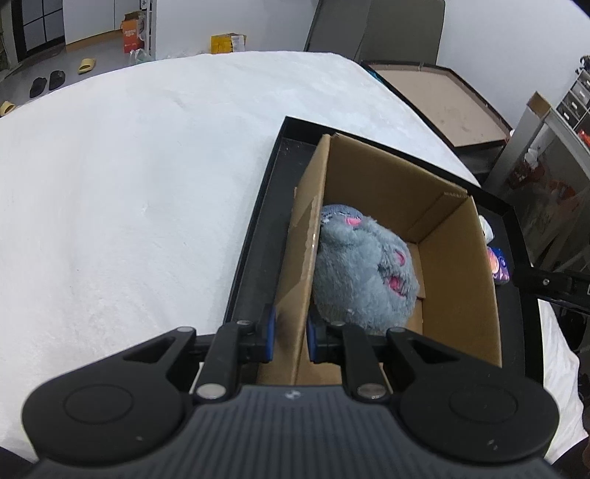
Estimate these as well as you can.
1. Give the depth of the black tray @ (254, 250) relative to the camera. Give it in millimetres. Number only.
241
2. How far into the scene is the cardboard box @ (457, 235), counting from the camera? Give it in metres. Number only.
0.217
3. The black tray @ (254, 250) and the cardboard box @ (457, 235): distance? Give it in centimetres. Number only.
18.5
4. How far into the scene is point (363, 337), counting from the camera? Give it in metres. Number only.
0.087
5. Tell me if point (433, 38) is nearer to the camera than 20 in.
No.
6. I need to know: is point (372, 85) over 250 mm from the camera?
Yes.
